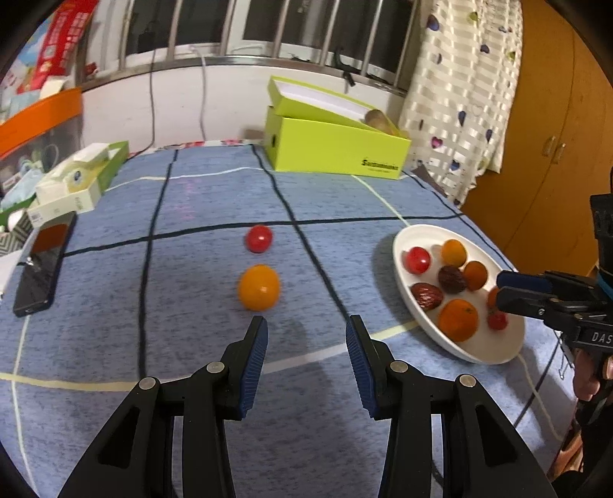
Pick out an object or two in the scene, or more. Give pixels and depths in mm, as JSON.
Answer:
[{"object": "blue checked cloth", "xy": [215, 199], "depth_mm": 280}, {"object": "glossy orange kumquat", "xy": [259, 287], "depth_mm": 167}, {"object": "heart-print curtain", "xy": [459, 96], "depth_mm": 530}, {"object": "tabletop", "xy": [192, 307], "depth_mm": 167}, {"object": "plate", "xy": [438, 333], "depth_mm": 156}]

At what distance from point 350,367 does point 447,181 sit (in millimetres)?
932

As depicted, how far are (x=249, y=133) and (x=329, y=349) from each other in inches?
24.24

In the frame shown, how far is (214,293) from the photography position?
0.181m

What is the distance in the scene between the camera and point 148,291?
0.167 metres

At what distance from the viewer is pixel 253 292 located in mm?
165

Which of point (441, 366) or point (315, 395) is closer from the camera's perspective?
point (315, 395)

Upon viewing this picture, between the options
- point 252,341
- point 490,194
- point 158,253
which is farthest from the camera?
point 490,194

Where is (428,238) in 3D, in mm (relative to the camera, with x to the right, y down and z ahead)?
(157, -28, 275)

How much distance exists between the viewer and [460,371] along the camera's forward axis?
0.159 metres

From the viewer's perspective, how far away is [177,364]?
0.430ft

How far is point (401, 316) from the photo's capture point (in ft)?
0.645

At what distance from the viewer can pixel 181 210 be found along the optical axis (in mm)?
251

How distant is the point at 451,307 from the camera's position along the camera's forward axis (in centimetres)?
17.7

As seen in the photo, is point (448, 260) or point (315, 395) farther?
point (448, 260)

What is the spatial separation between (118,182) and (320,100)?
0.430m

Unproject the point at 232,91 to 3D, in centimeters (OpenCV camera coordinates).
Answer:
(-19.0, -43.7, 47.7)

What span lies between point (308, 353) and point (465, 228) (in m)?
0.367
